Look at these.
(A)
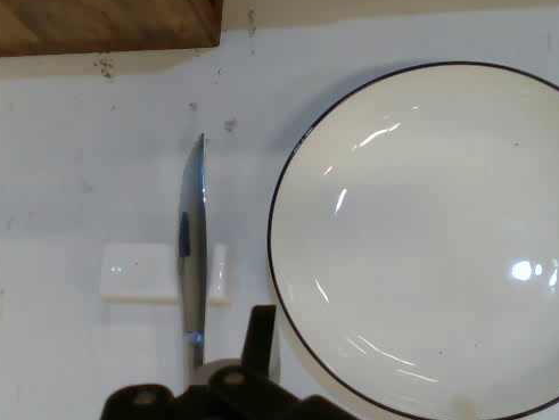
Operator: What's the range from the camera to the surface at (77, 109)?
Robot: approx. 43.6 cm
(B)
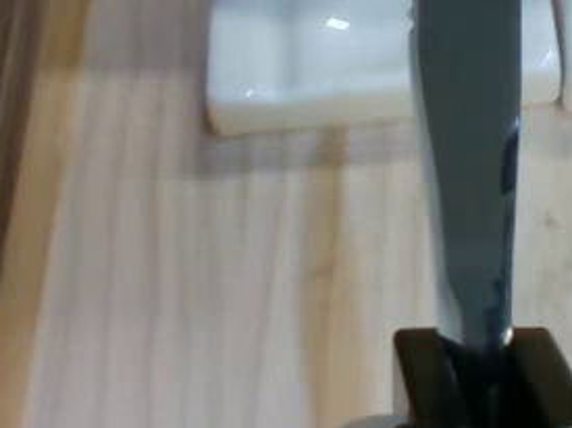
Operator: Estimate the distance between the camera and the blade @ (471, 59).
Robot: approx. 15.4 cm
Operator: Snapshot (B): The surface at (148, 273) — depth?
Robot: approx. 38.5 cm
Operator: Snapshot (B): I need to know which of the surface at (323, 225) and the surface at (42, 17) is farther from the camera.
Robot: the surface at (323, 225)
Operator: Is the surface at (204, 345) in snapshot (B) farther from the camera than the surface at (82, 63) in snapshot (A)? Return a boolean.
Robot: false
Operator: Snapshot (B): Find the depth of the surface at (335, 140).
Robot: approx. 39.0 cm
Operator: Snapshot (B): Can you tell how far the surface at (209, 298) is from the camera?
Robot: approx. 38.0 cm
